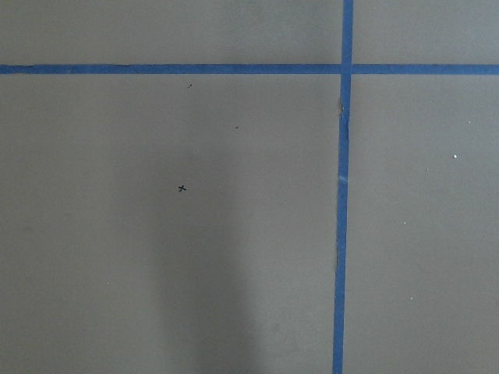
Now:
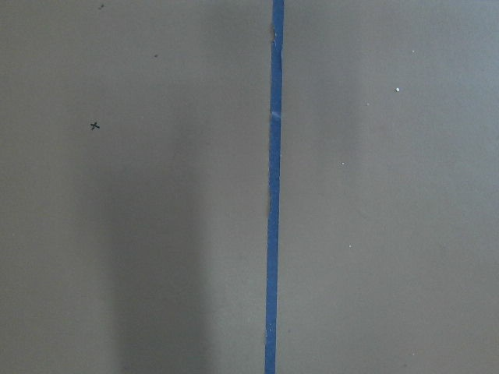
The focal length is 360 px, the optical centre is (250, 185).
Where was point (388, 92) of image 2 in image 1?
[446, 159]
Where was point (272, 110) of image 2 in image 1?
[340, 174]
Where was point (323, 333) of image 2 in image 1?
out of view
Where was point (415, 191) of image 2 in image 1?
[472, 248]
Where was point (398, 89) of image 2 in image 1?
[455, 156]
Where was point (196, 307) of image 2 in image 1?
[269, 351]
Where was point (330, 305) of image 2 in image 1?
[392, 352]
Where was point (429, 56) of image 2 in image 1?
[484, 126]
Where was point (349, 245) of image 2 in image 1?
[411, 298]
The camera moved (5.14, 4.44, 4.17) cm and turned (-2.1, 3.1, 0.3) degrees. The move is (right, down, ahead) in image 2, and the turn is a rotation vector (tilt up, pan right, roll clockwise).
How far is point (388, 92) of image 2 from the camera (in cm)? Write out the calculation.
Match in image 1: (446, 159)
Lens distortion: small
With the camera's turn undone = (446, 159) rotated by (2.1, -3.1, -0.3) degrees = (422, 146)
Parallax in y = 146 - 92 = 54 px
Pixels from centre = 146 - 185 = -39 px
Depth = (focal length × move down - pixels from centre × move ahead) / parallax = (360 × 4.44 - (-39) × 4.17) / 54 = (1598.4 - (-162.63)) / 54 = 1761.03 / 54 = 32.6 cm
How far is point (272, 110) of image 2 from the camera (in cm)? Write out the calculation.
Match in image 1: (340, 174)
Lens distortion: small
With the camera's turn undone = (340, 174) rotated by (2.1, -3.1, -0.3) degrees = (320, 161)
Parallax in y = 161 - 110 = 51 px
Pixels from centre = 161 - 185 = -24 px
Depth = (focal length × move down - pixels from centre × move ahead) / parallax = (360 × 4.44 - (-24) × 4.17) / 51 = (1598.4 - (-100.08)) / 51 = 1698.48 / 51 = 33.3 cm
